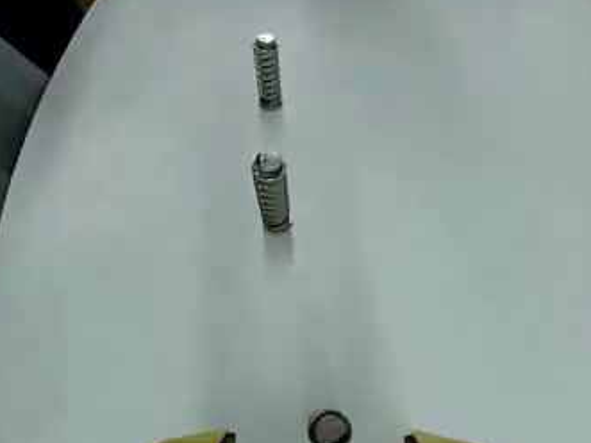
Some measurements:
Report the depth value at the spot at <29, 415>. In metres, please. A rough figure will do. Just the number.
0.16
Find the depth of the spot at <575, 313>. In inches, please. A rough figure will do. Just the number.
7
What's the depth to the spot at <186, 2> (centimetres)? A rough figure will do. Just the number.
36
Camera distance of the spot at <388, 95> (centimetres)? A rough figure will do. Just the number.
27
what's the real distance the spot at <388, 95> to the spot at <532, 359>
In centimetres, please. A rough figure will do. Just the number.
21
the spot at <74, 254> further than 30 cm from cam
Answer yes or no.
no
